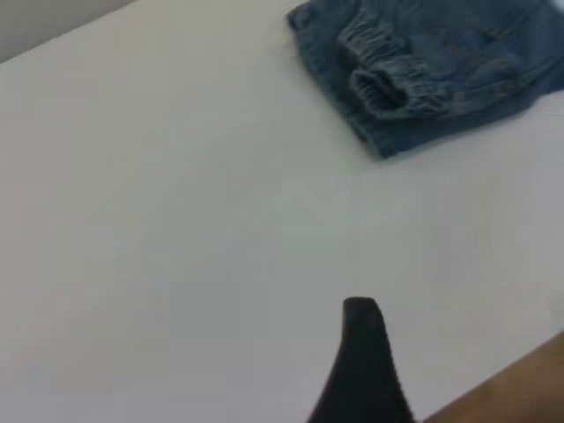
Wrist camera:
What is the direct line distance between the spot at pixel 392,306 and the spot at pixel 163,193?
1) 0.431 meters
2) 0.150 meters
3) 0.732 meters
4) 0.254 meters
4
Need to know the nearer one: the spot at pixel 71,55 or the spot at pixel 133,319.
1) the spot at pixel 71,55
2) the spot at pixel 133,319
2
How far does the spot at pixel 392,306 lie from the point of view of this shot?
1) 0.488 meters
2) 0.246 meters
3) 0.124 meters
1
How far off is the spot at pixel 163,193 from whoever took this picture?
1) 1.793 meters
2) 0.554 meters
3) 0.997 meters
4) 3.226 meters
2
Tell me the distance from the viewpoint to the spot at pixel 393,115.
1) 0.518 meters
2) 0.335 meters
1
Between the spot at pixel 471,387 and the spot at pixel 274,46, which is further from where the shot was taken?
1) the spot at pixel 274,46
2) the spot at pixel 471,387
1
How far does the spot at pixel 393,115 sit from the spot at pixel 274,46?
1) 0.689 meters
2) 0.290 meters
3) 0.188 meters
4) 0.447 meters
3
